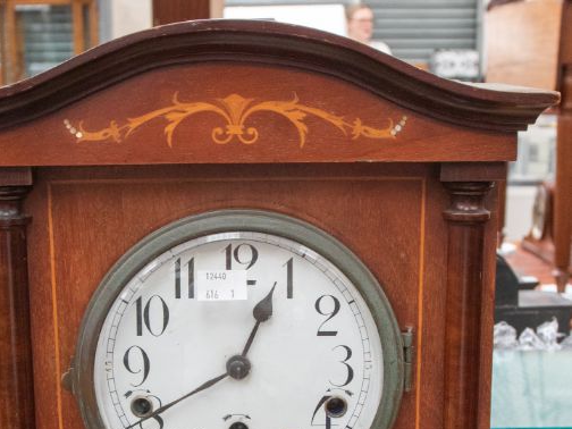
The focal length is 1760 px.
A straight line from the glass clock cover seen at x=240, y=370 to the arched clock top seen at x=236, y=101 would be 0.132 meters long.
